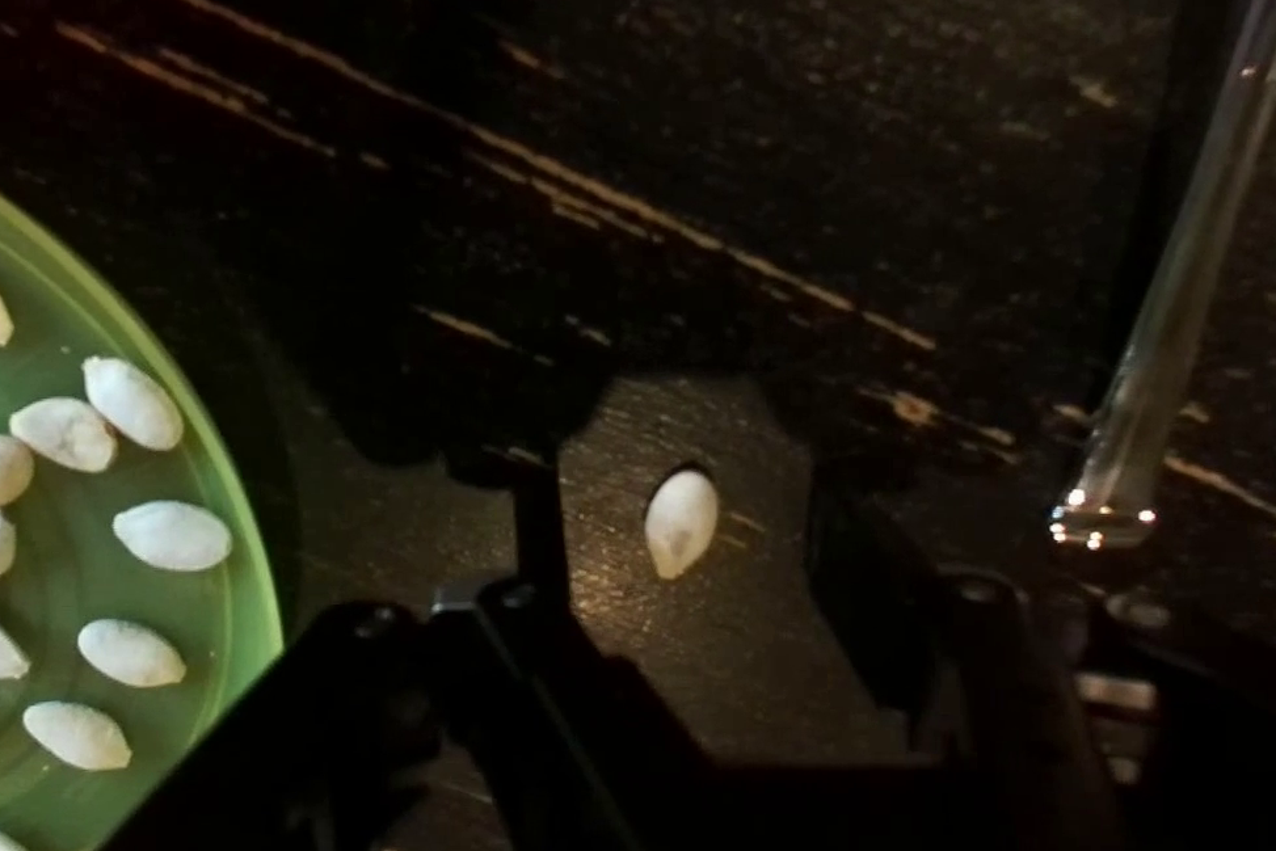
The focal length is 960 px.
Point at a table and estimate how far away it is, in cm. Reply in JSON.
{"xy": [658, 123], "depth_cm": 15.0}
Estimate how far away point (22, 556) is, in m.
0.173
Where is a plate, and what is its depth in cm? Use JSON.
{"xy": [53, 569], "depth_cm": 17.4}
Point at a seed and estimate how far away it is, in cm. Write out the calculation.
Position in the image: (683, 521)
Endpoints: (666, 579), (695, 463)
Apparent span = √((695 − 666)² + (579 − 463)²) = 120 px
Actual span ≈ 2.2 cm
Distance from the camera = focal length × actual span / apparent span = 960 × 2.2 / 120 = 17.6 cm
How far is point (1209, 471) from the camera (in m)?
0.167
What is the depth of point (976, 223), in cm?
15.4
